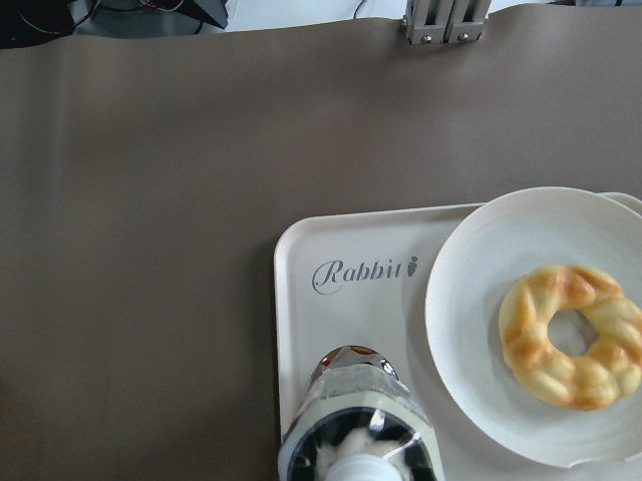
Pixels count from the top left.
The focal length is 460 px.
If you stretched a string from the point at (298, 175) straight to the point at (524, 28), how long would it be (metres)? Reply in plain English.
About 0.25 metres, straight-line.

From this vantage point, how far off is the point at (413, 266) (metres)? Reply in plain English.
Around 0.38 metres.

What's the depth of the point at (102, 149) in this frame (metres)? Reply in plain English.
I'd estimate 0.42 metres.

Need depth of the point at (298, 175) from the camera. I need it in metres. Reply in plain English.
0.41 metres, roughly.

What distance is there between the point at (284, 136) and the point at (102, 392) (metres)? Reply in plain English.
My estimate is 0.26 metres.

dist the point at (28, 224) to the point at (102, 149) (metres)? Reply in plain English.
Around 0.09 metres.

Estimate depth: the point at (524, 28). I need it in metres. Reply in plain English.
The point at (524, 28) sits about 0.43 metres away.

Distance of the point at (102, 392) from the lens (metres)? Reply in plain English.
Approximately 0.37 metres.

